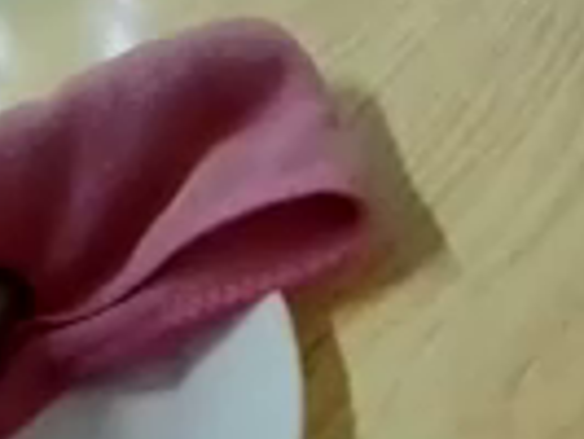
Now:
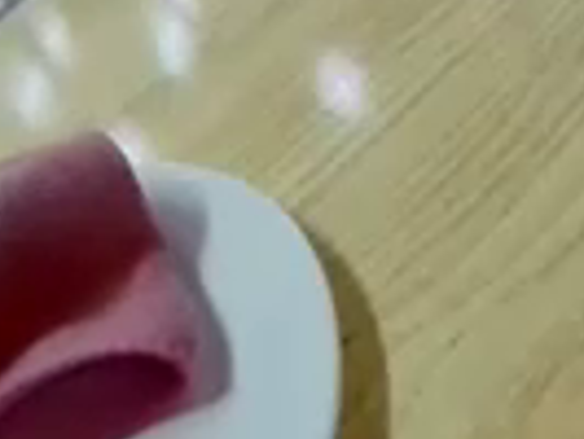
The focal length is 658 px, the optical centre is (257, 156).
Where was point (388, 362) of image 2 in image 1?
[351, 374]
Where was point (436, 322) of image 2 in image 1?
[410, 316]
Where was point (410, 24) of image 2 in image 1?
[362, 18]
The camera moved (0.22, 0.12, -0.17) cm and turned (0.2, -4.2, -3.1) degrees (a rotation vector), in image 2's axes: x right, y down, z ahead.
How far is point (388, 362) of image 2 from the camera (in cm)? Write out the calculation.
Same point in image 1: (351, 374)
Lens distortion: too large to triangulate
Estimated depth ≈ 13.1 cm
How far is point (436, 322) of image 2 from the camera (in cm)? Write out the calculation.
Same point in image 1: (410, 316)
Lens distortion: too large to triangulate
Estimated depth ≈ 13.3 cm
